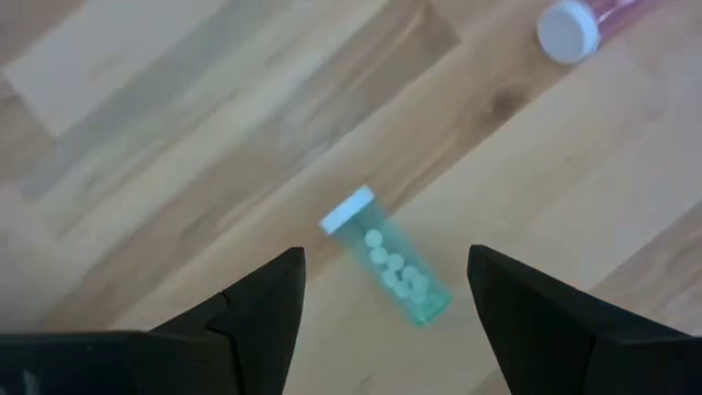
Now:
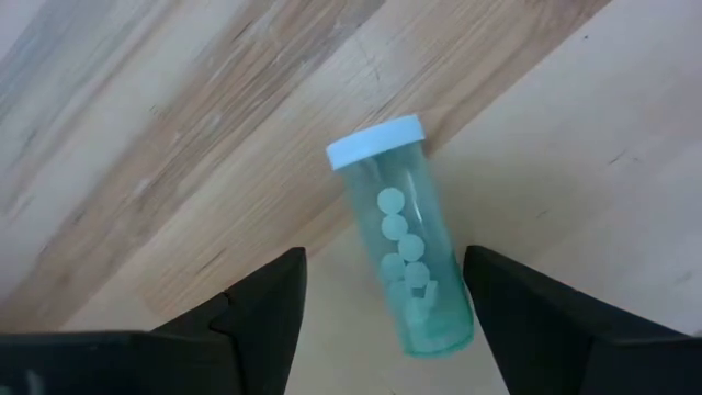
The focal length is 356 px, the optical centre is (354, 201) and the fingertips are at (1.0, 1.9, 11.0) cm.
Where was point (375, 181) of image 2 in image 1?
[357, 232]
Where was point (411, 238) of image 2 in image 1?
[393, 256]
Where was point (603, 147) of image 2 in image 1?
[493, 211]
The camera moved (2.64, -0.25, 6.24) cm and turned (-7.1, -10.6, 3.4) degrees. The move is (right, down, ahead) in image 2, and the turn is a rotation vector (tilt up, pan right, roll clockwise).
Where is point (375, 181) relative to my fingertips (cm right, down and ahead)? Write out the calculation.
Match in image 1: (357, 232)
Lens distortion: small
Corrected for the turn = (357, 232) rotated by (7.1, 10.6, -3.4) degrees = (424, 186)
Parallax in x = 424 - 375 = 49 px
Pixels from centre = 424 - 354 = 70 px
Depth = (focal length * move right - pixels from centre * move ahead) / parallax = (356 * 2.64 - 70 * 6.24) / 49 = (939.84 - 436.8) / 49 = 503.04 / 49 = 10.3 cm
Right of the camera = (x - centre x) * depth / focal length = (375 - 354) * 10.3 / 356 = 0.6 cm
Down from the camera = (y - centre y) * depth / focal length = (181 - 201) * 10.3 / 356 = -0.6 cm
From the fingertips = (right, down, depth) - fingertips = (0.6, -0.6, 10.3) - (1.0, 1.9, 11.0) = (-0.4, -2.5, -0.7) cm
Would the fingertips close on that exact spot? no
